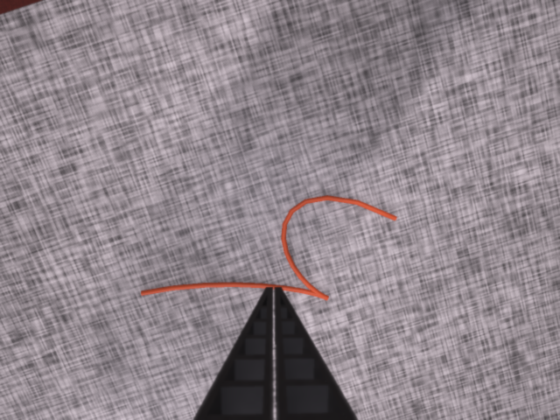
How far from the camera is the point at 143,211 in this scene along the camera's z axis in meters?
0.28

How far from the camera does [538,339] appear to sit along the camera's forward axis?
30.4cm

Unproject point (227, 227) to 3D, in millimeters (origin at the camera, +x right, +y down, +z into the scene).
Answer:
(-46, 15, 280)

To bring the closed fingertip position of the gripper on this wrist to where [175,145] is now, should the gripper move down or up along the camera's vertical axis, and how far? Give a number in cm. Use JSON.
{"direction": "up", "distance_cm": 10.2}

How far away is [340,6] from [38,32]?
0.811 feet

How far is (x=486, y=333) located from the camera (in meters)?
0.30

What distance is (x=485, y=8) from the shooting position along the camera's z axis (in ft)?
0.87

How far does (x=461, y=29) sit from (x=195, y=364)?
14.90 inches

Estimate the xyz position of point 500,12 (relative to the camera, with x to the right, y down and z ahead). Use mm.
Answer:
(186, -166, 265)

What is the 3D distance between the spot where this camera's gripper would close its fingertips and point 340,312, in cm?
15.1

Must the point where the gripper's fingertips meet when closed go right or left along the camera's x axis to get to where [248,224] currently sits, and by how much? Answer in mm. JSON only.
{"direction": "left", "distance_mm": 25}

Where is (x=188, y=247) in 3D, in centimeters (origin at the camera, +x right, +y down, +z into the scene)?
(-8.2, 3.3, 28.1)

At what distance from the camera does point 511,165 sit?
28.2cm

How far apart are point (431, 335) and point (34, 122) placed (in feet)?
1.32

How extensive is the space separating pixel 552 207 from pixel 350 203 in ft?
0.62

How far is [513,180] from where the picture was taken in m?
0.28

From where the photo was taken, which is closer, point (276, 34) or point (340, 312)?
point (276, 34)

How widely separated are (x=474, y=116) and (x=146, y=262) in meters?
0.32

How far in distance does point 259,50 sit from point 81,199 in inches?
7.81

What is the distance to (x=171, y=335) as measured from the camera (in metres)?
0.29

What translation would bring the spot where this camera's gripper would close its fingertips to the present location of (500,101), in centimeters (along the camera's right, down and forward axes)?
(19.5, -14.2, 11.1)

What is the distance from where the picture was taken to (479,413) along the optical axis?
1.024ft

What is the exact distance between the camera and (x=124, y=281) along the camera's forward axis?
0.28 metres
